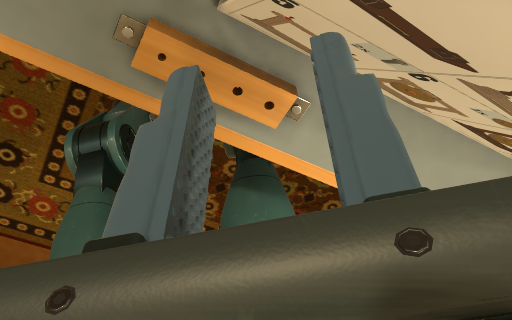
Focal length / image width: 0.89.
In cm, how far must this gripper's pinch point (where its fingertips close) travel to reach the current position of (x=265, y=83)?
25.0

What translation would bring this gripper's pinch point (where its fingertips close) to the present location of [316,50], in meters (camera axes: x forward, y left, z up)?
(-0.017, -0.016, 0.005)

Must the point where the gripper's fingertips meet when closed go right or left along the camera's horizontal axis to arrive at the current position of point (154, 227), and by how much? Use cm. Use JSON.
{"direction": "left", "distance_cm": 2.2}

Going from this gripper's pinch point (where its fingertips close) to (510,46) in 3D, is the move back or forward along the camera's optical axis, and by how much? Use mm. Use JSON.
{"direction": "forward", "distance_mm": 23}

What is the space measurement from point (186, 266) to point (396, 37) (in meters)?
0.194

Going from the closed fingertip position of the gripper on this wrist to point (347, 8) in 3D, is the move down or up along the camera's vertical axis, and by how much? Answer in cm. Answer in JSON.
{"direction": "up", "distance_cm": 4.4}

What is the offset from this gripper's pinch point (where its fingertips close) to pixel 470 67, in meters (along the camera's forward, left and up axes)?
(0.071, -0.102, 0.018)

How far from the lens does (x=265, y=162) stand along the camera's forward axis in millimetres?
689

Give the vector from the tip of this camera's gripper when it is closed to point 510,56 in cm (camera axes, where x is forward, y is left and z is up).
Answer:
(3.3, -10.0, 1.4)

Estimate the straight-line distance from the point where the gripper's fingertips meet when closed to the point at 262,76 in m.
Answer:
0.253

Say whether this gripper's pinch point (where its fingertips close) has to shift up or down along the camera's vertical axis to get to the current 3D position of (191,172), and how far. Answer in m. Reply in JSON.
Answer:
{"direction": "down", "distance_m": 0.030}

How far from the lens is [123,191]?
104 mm

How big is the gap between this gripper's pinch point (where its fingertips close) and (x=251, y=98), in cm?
25.7

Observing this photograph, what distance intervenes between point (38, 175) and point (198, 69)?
4.936 ft

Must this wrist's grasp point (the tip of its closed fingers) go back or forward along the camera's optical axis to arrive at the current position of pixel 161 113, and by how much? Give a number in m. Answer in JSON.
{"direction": "back", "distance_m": 0.022}

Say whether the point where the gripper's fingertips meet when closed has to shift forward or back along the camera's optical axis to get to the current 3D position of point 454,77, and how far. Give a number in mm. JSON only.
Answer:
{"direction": "forward", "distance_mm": 103}

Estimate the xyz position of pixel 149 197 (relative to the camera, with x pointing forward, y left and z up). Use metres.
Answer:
(0.100, 0.023, -0.008)

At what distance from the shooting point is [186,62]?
0.382 meters

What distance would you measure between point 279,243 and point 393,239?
0.051 feet

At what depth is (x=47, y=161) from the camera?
1.446 metres
